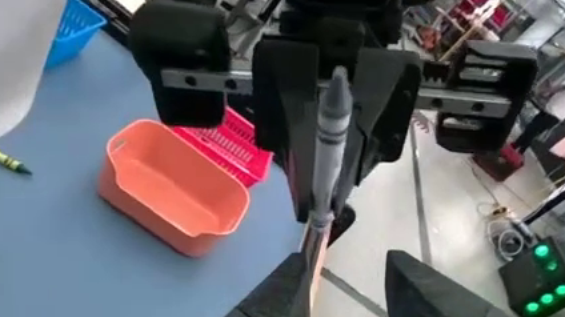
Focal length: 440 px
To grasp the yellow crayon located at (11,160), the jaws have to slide left.
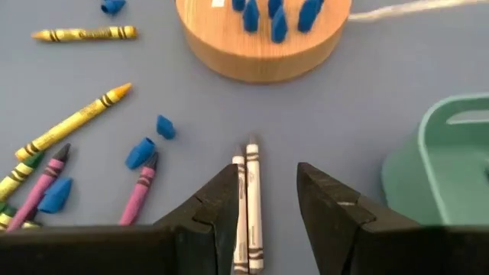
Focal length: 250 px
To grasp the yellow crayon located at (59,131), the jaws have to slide left.
